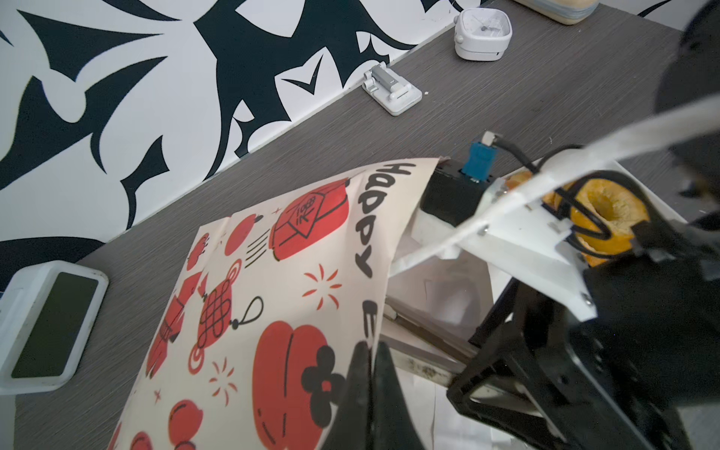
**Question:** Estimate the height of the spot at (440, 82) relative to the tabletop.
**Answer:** ~0.0 inches

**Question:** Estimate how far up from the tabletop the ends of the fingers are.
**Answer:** ~8.1 inches

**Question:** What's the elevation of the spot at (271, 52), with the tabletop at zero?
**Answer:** ~3.9 inches

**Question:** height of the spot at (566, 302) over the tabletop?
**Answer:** ~7.4 inches

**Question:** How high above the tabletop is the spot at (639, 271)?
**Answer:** ~7.7 inches

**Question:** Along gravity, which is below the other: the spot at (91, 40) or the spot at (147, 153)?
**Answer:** the spot at (147, 153)

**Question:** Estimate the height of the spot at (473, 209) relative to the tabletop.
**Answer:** ~7.7 inches

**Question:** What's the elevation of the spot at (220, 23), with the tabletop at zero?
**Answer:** ~6.1 inches

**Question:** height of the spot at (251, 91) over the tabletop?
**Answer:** ~2.5 inches

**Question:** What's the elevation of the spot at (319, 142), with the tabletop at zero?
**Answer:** ~0.0 inches

